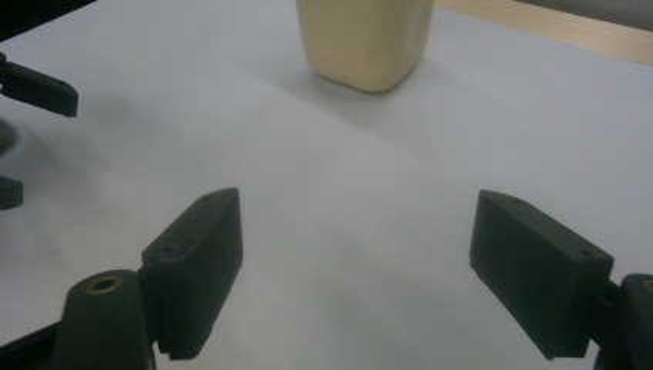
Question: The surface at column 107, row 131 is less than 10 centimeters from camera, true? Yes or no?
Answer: No

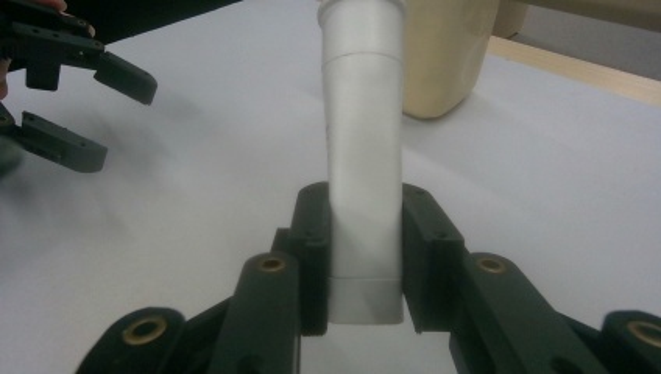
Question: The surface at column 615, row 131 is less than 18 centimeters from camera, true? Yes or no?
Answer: No

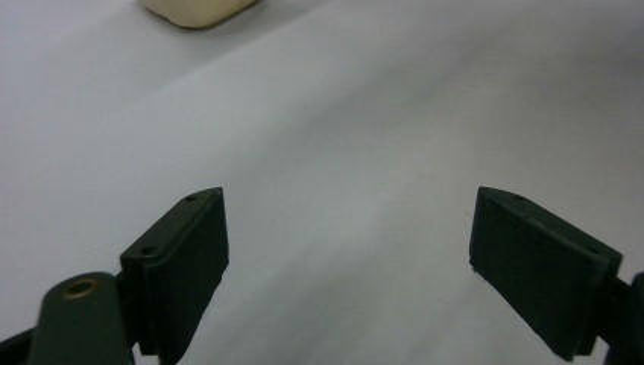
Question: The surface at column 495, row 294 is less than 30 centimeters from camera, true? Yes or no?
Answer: Yes

